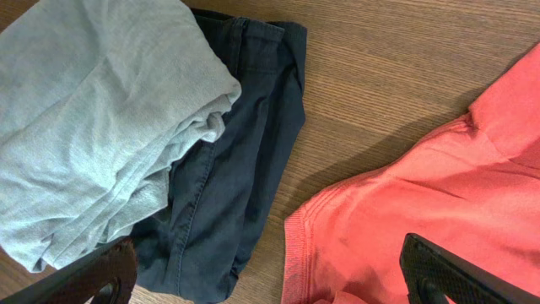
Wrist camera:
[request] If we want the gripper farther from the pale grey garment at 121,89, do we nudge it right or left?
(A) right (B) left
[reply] A
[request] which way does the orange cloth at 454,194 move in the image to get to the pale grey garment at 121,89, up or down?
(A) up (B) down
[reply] A
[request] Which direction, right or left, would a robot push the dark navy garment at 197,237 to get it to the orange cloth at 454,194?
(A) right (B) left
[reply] A
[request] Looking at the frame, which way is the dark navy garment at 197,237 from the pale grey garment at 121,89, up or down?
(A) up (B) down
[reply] B
